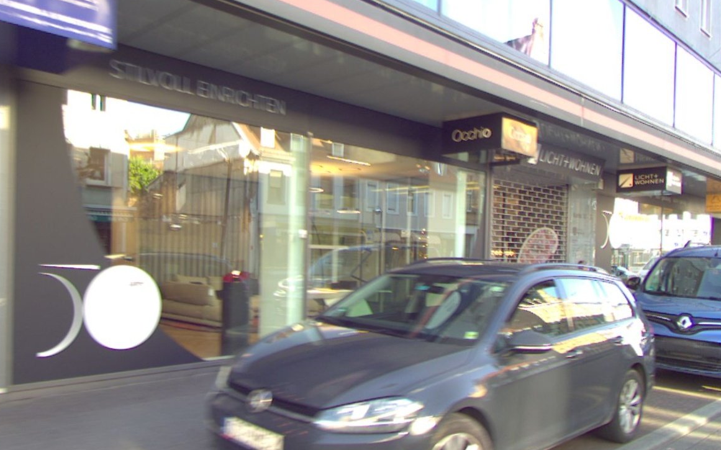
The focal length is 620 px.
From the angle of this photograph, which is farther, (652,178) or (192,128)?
(652,178)

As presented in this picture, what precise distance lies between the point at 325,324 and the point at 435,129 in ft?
21.2

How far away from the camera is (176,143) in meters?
9.56

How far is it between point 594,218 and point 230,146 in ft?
29.1

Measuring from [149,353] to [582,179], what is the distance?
11018 mm

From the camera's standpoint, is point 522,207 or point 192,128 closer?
point 192,128

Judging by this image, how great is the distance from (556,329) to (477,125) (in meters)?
4.93

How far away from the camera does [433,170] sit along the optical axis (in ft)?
37.9

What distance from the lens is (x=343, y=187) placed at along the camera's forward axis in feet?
52.7

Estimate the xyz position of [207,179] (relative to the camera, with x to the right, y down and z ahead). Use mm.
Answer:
(-3308, -956, 13047)

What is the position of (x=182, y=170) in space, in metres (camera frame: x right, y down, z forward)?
(-3.73, -1.11, 12.63)

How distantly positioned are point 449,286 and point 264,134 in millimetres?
4642

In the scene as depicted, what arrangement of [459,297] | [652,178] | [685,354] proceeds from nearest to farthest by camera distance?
[459,297] < [685,354] < [652,178]

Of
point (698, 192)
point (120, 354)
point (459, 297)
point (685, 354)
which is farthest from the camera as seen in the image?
point (698, 192)

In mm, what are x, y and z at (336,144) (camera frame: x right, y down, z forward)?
(-410, -1200, 9731)

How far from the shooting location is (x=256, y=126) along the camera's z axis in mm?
8361

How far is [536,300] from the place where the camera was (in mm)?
4845

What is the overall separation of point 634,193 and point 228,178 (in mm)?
10164

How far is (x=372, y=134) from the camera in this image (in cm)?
912

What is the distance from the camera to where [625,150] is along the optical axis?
13184mm

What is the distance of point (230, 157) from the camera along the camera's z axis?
1114 centimetres

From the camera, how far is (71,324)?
565 cm
